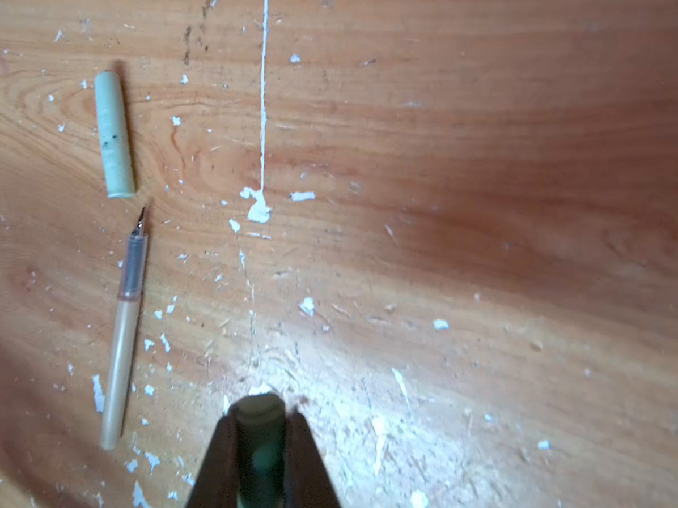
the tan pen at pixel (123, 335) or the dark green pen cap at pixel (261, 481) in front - the dark green pen cap
